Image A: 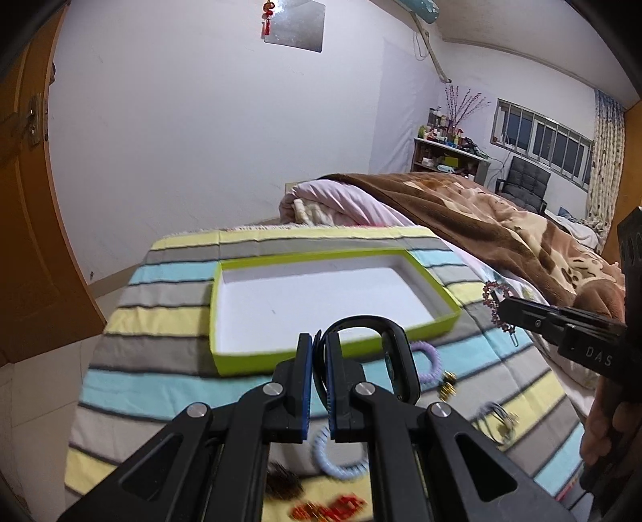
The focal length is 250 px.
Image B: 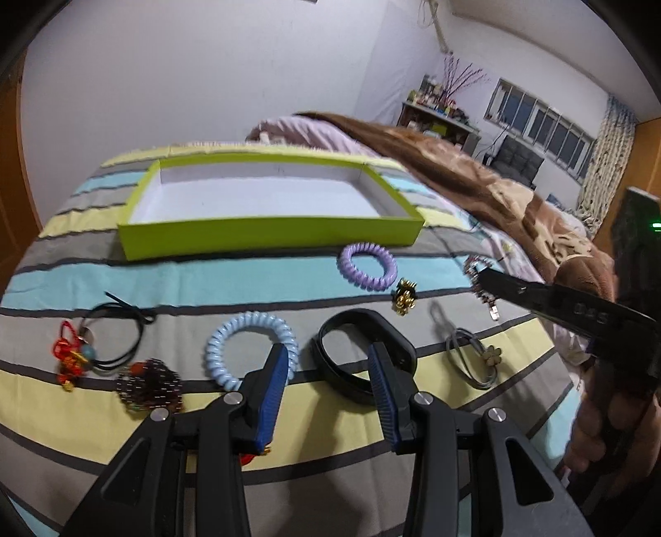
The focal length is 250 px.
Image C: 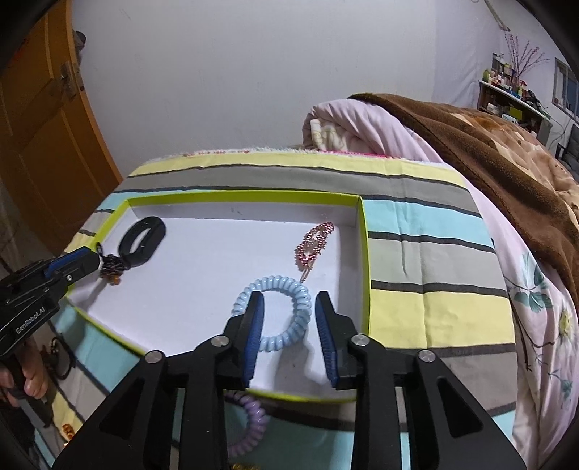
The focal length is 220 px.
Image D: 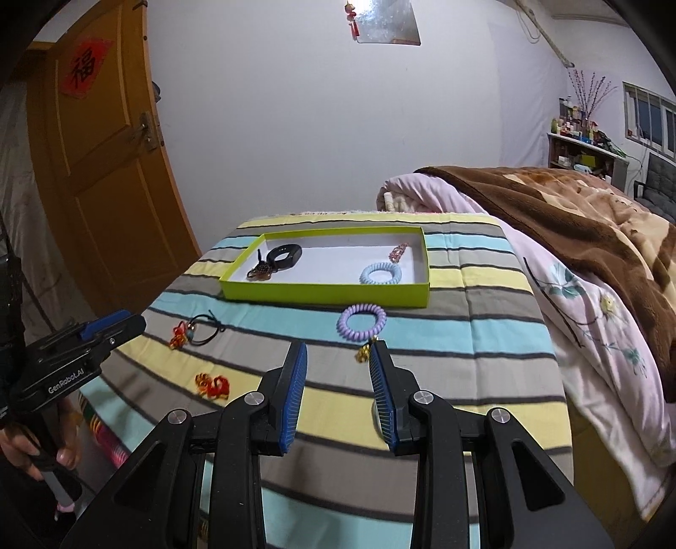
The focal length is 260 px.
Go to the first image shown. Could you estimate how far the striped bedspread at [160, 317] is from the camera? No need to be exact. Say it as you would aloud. Twenty-five centimetres
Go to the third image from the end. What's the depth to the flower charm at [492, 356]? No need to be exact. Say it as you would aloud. Sixteen centimetres
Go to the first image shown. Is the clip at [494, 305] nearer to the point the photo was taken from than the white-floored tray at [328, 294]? Yes
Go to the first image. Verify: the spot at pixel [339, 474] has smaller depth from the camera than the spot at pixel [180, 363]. Yes
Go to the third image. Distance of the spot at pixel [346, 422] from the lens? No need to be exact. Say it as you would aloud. Ten centimetres
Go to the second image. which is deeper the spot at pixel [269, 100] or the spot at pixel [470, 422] The spot at pixel [269, 100]
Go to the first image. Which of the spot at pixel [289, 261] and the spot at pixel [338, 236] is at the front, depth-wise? The spot at pixel [289, 261]
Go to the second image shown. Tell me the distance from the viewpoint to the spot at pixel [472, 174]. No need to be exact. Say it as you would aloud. Ninety centimetres
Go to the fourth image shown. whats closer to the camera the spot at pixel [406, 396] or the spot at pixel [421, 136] The spot at pixel [406, 396]
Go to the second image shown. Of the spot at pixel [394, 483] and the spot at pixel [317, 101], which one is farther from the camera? The spot at pixel [317, 101]
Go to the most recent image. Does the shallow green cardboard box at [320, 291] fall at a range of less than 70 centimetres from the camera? Yes
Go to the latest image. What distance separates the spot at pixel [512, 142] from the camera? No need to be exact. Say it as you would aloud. One hundred thirty-seven centimetres
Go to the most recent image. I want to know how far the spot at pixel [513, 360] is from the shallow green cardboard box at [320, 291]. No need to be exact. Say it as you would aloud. Twenty-two centimetres
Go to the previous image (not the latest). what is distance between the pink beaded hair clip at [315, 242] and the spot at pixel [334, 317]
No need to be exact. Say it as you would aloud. Ten centimetres
